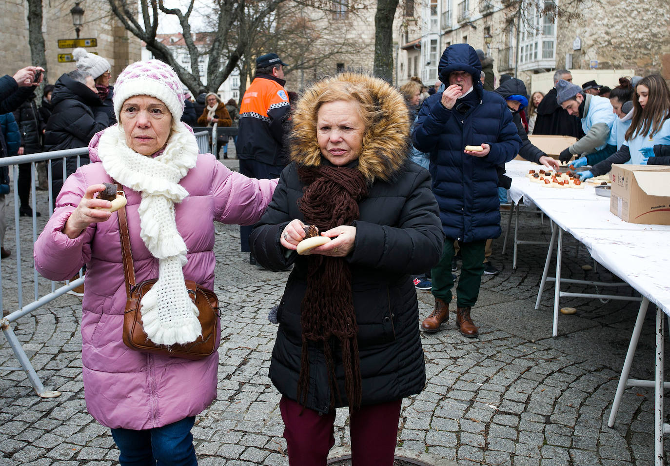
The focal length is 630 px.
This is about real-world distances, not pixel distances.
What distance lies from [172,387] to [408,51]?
5815 centimetres

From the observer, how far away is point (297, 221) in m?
2.14

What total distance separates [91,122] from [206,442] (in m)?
3.96

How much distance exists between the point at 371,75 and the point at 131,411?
59.9 inches

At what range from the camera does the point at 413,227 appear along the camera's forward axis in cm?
225

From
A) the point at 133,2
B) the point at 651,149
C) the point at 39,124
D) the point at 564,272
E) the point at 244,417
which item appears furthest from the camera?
the point at 133,2

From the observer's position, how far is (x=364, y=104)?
2299 millimetres

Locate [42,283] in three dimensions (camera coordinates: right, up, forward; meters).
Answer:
(-2.96, -0.51, 6.39)

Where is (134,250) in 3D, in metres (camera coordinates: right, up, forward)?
(-0.71, -0.06, 2.25)

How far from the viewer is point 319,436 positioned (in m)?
2.32

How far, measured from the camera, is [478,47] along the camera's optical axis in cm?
3734

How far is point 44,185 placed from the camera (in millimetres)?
12336

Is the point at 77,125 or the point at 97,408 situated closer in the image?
the point at 97,408

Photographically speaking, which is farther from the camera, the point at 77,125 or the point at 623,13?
the point at 623,13

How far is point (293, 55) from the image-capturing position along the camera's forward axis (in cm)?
3097

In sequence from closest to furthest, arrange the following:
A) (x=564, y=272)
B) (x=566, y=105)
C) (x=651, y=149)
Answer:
(x=651, y=149)
(x=564, y=272)
(x=566, y=105)

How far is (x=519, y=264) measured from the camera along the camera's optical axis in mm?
7312

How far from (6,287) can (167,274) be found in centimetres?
482

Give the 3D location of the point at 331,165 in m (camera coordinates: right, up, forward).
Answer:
(-0.01, 0.25, 2.34)

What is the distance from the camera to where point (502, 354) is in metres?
4.56

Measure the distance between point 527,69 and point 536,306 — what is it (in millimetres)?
29957

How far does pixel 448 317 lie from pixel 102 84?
13.4 feet

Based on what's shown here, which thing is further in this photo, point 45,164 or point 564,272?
point 45,164
